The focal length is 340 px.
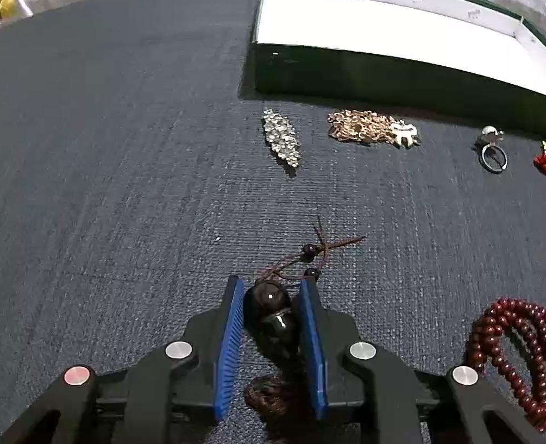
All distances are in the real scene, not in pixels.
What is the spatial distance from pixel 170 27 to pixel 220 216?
0.204 metres

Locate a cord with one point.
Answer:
[325, 246]

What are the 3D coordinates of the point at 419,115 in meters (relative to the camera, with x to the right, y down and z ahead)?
(0.094, -0.067, 0.192)

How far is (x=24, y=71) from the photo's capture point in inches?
8.66

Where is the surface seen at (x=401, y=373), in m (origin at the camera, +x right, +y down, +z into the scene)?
(0.030, 0.035, 0.068)

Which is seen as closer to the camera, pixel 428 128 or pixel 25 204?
pixel 25 204

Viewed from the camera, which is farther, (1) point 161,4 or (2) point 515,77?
(1) point 161,4

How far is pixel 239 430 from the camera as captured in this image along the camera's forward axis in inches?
3.95

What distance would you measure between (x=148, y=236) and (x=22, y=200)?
86mm

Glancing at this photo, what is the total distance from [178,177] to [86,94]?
0.113m

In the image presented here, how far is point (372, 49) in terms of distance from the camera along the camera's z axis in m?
0.234

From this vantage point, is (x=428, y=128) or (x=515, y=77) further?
(x=515, y=77)

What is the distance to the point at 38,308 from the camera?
0.117 meters

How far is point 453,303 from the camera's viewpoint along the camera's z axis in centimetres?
12.7

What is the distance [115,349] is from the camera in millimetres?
113

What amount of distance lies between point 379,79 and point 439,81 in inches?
1.54

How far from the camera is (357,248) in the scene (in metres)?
0.141

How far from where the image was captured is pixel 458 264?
137 millimetres
